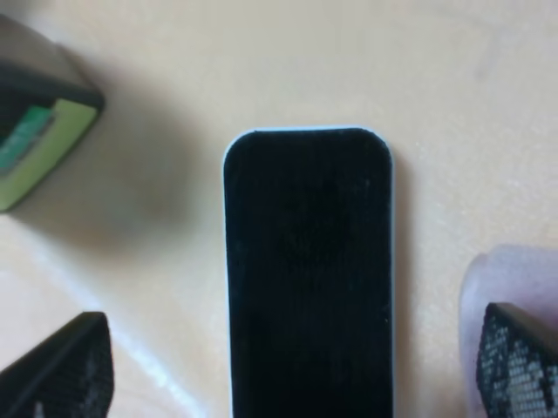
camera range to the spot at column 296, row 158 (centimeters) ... 18.1
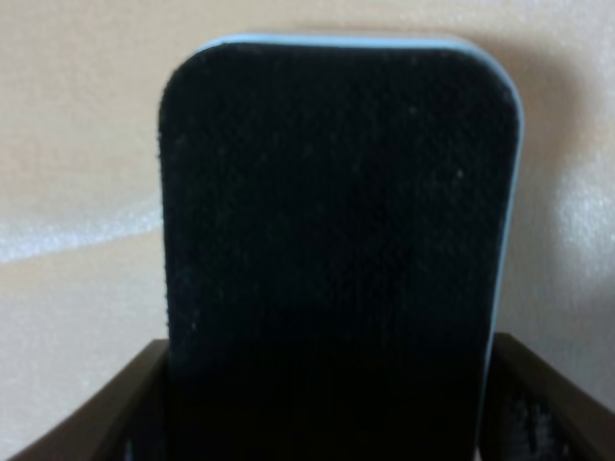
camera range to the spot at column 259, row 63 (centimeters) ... 9.4
